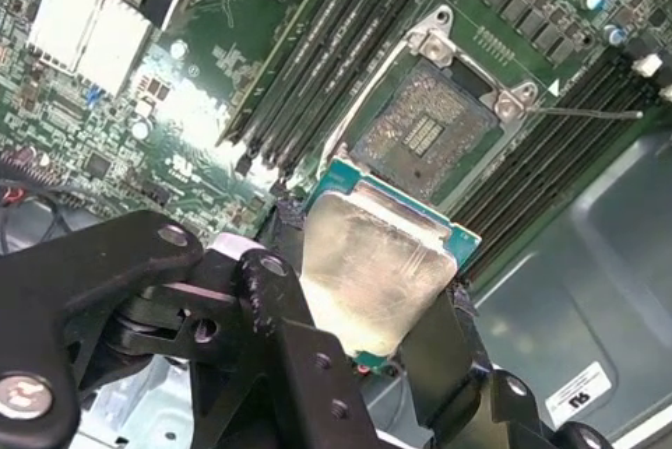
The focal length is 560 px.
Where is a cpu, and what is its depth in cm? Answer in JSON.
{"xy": [382, 269], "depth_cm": 14.5}
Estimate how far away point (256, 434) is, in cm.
7.7
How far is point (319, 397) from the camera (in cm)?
7.9
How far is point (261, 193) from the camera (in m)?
0.304
